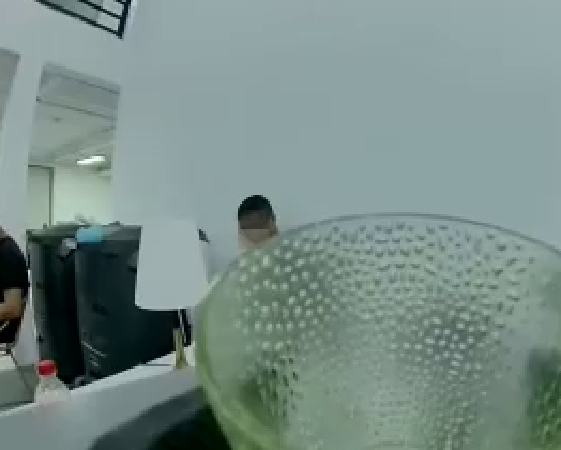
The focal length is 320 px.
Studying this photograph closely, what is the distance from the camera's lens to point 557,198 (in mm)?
1019

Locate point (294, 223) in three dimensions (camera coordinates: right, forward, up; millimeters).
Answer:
(74, 1819, 5)

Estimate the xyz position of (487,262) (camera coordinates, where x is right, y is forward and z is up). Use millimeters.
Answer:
(64, 88, -13)

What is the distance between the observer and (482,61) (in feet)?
3.895

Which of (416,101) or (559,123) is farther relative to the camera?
(416,101)

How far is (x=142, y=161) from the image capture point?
2.705 m

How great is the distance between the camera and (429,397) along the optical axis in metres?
0.099

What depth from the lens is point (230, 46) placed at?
2147mm

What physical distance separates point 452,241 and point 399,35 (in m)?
1.747

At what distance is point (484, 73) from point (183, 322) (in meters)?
1.965

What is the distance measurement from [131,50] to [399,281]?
3.645 metres

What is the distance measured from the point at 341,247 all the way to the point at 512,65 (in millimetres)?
1599

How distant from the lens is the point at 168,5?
2.679 m

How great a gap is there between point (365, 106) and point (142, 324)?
1.542m

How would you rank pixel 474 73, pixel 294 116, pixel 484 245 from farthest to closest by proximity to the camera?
pixel 294 116
pixel 474 73
pixel 484 245

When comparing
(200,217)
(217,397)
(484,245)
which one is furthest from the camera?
(200,217)

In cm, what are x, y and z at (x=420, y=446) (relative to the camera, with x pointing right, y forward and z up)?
(4.5, 10.0, -8.4)

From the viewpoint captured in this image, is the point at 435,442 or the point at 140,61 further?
the point at 140,61

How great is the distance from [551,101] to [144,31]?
336.5 centimetres

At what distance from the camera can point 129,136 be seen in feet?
9.366

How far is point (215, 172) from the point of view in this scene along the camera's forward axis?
2180 mm

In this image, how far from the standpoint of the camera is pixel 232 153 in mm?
2092

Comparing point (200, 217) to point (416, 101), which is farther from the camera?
point (200, 217)
